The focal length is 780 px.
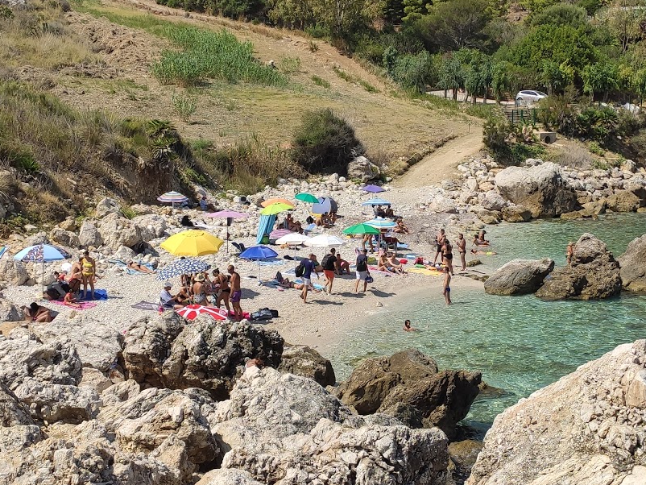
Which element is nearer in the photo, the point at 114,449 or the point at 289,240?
the point at 114,449

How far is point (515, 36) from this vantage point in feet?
171

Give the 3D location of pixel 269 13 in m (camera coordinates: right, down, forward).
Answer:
(-3.86, -16.66, 55.79)

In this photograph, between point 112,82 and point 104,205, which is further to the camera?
point 112,82

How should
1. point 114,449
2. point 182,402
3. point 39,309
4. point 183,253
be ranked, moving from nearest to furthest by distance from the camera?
1. point 114,449
2. point 182,402
3. point 39,309
4. point 183,253

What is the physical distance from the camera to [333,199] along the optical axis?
27.9 metres

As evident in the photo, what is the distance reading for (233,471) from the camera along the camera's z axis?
523 centimetres

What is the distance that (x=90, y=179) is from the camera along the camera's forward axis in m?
24.2

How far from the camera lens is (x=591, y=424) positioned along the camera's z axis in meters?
6.67

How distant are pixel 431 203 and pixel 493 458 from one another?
22547mm

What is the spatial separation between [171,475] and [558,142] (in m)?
34.8

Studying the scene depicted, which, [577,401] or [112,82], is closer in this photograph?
[577,401]

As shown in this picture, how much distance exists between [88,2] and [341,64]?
17.0 metres

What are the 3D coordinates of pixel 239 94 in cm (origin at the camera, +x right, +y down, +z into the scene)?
(-400, -717, 3749)

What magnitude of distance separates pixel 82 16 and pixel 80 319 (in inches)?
1325

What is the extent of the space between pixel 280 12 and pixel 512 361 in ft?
144

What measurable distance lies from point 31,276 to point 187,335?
26.8ft

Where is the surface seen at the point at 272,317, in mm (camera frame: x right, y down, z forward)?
(-1108, 1666, 17657)

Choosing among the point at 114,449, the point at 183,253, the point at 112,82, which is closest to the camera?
the point at 114,449

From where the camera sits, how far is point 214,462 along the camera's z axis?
20.6 ft

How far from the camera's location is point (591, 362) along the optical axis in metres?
7.16

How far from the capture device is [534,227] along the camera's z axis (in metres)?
28.2

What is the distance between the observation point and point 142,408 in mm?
6985
